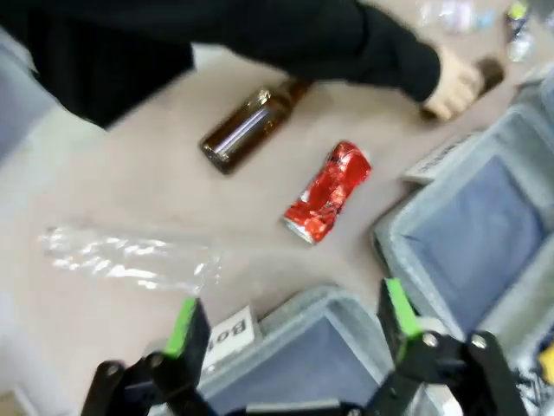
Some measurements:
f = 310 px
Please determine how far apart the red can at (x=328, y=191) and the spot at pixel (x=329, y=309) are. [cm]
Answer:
~13.6 cm.
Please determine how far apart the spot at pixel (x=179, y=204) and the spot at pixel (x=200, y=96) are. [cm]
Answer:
~15.3 cm.
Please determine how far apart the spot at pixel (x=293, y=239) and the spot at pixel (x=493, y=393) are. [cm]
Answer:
~31.4 cm.
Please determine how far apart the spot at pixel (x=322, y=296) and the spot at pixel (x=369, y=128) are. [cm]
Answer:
~23.3 cm.
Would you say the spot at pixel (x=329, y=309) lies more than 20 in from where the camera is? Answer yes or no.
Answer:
No.
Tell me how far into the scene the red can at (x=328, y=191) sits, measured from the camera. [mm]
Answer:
~340 mm.
